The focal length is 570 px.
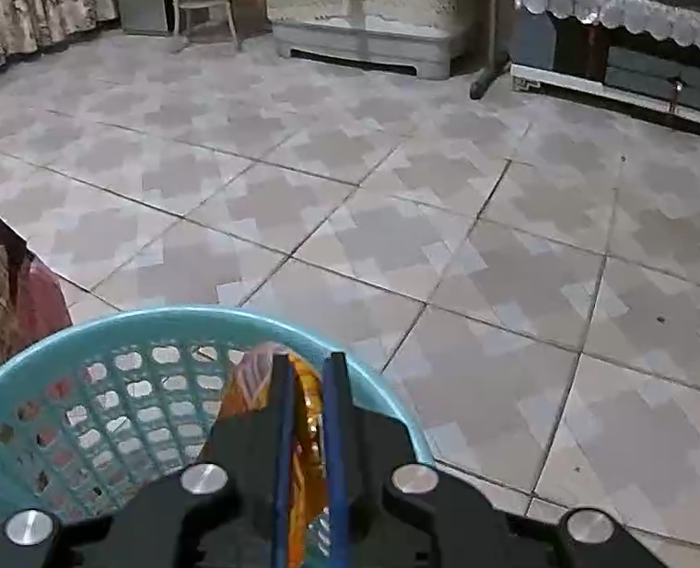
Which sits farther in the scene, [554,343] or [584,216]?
[584,216]

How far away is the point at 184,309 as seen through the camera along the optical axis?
0.31m

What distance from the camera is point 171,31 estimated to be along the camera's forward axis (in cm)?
250.5

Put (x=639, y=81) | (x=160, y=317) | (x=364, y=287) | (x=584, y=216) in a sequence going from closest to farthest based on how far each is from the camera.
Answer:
(x=160, y=317) < (x=364, y=287) < (x=584, y=216) < (x=639, y=81)

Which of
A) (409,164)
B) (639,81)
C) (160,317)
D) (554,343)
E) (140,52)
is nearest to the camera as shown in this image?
(160,317)

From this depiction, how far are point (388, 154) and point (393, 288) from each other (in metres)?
0.53

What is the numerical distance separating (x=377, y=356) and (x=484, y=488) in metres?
0.30

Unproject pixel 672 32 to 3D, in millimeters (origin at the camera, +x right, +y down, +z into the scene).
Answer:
(1028, -743, 1436)

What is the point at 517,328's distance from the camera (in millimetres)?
998

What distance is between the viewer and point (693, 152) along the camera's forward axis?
1498 mm

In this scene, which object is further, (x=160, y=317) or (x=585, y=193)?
(x=585, y=193)

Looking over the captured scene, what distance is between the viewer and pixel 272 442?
0.09m

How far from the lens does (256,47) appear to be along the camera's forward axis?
7.407 ft

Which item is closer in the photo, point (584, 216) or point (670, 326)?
point (670, 326)

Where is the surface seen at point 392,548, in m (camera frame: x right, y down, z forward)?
(0.006, 0.035, 0.069)

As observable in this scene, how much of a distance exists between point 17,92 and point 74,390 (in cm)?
231.5

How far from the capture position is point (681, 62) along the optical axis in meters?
1.49

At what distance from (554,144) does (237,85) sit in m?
1.11

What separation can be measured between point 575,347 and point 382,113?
1.02 m

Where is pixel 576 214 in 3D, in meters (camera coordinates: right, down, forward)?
(0.535, -0.152, 1.258)

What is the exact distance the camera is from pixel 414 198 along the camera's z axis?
1324mm

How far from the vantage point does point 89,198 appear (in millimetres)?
1356

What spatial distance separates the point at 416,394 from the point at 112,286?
0.65m
